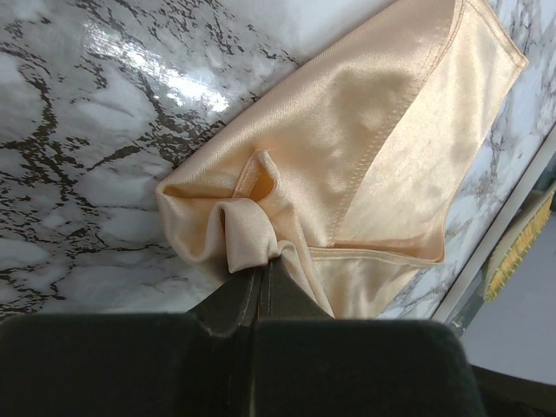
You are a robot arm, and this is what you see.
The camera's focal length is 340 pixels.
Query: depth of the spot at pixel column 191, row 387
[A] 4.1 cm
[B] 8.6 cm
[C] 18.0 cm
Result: [A]
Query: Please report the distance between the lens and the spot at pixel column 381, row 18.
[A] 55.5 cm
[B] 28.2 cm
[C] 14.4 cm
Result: [C]
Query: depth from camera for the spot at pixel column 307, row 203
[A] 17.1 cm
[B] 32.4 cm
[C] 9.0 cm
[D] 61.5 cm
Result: [A]
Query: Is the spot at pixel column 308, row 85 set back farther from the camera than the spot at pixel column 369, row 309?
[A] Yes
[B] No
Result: [B]
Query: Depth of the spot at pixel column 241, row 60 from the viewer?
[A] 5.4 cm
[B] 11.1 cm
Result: [B]
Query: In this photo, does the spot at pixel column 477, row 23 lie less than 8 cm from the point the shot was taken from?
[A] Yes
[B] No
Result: [B]
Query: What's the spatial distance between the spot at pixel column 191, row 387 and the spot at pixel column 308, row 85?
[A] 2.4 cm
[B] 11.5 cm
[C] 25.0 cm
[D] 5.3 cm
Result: [B]
